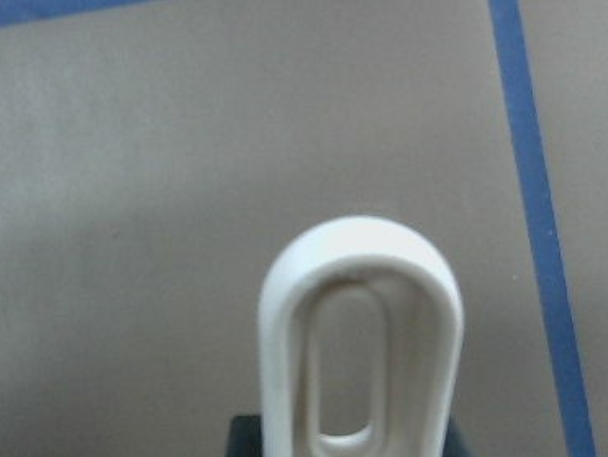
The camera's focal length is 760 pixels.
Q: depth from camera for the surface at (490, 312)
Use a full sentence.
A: The camera sees the surface at (490, 312) at a depth of 24.1 centimetres.
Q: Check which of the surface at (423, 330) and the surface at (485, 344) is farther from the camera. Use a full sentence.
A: Comparing how far the surface at (423, 330) and the surface at (485, 344) are from the camera, the farther is the surface at (485, 344).
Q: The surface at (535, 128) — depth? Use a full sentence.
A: Along the camera's viewing axis, the surface at (535, 128) is 24.4 centimetres out.
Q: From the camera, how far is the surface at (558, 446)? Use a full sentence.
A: From where the picture was taken, the surface at (558, 446) is about 24.2 centimetres away.
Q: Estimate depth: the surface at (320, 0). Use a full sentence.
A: The surface at (320, 0) has a depth from the camera of 23.8 centimetres.
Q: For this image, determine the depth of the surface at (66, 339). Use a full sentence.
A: Along the camera's viewing axis, the surface at (66, 339) is 22.7 centimetres out.
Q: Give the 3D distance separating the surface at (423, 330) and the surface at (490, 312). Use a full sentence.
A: Between the surface at (423, 330) and the surface at (490, 312), the distance is 11.4 centimetres.
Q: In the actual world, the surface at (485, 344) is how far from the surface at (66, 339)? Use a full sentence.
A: The distance of the surface at (485, 344) from the surface at (66, 339) is about 13.1 centimetres.
